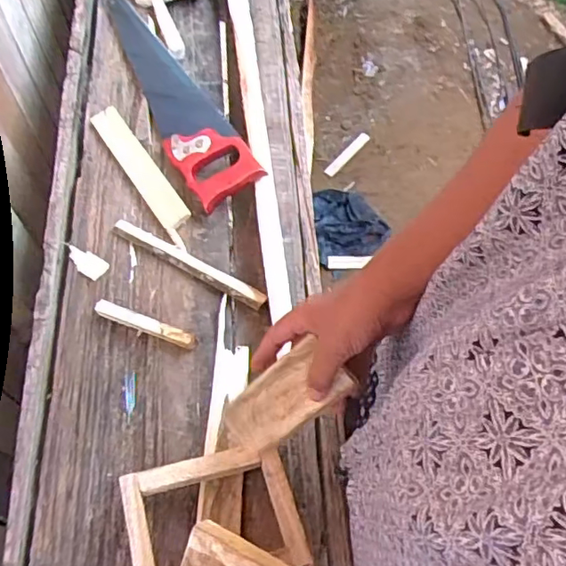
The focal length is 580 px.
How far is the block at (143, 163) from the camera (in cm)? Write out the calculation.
Edges: (100, 111), (181, 225)
Physical size: about 18.7 cm
Size in pixels = sqrt((181 - 100)^2 + (225 - 111)^2) = 140 px
Distance = focal length * physical size / size in pixels = 580 * 18.7 / 140 = 77.5 cm
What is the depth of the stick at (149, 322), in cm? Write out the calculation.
Edges: (95, 305), (194, 345)
Physical size: about 12.3 cm
Size in pixels = sqrt((194 - 95)^2 + (345 - 305)^2) = 107 px
Distance = focal length * physical size / size in pixels = 580 * 12.3 / 107 = 66.7 cm
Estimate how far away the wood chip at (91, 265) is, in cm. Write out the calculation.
Edges: (67, 244), (108, 270)
Physical size: about 5.9 cm
Size in pixels = sqrt((108 - 67)^2 + (270 - 244)^2) = 49 px
Distance = focal length * physical size / size in pixels = 580 * 5.9 / 49 = 69.8 cm
